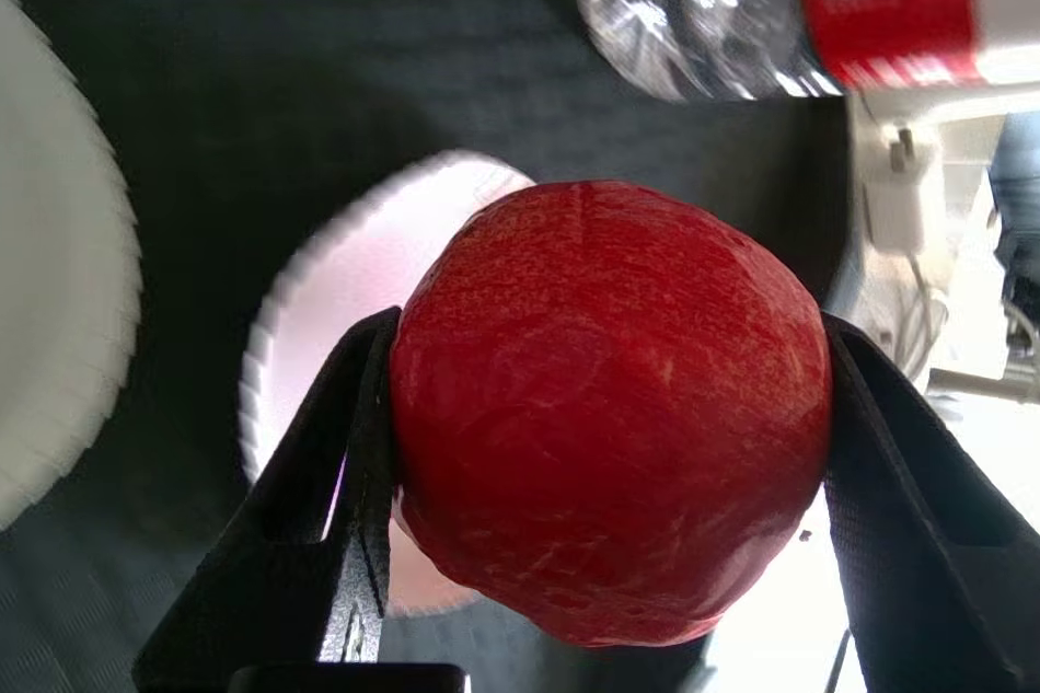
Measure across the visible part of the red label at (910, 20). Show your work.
Real size ≈ 3.2 cm
Opposite edges: (806, 23), (974, 19)
Apparent size = √((974 - 806)² + (23 - 19)²) = 168 px
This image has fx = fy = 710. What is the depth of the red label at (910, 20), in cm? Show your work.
Distance = focal length × real size / apparent size = 710 × 3.2 / 168 = 13.5 cm
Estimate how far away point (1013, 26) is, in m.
0.13
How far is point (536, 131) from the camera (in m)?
0.19
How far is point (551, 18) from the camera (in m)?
0.18
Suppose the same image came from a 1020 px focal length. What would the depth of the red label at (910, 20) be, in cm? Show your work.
Distance = focal length × real size / apparent size = 1020 × 3.2 / 168 = 19.4 cm
